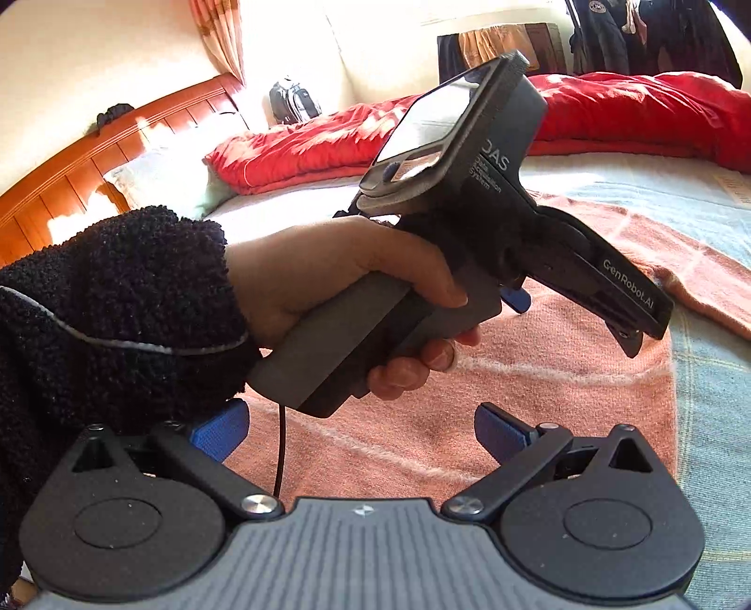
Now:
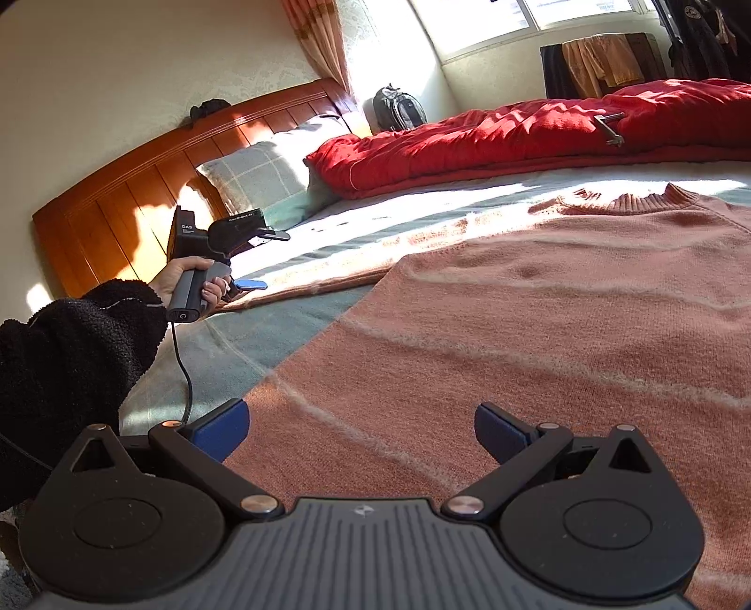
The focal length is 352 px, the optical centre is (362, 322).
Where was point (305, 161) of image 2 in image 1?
[204, 160]
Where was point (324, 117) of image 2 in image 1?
[222, 114]
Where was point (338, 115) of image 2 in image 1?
[235, 111]
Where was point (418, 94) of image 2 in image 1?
[314, 83]
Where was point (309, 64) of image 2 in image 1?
[209, 60]
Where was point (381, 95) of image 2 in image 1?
[277, 87]
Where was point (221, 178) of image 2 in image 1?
[127, 184]
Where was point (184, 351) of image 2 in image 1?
hidden
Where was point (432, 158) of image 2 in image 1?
[318, 156]
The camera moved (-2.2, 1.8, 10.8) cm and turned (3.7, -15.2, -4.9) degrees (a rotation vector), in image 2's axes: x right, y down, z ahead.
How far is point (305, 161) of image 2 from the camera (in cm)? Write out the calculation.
Same point in image 1: (204, 160)
Lens distortion: too large to triangulate
Depth by eye ~ 119.6 cm
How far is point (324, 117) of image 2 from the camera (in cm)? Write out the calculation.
Same point in image 1: (222, 114)
Lens distortion: too large to triangulate
Depth by eye ~ 134.3 cm
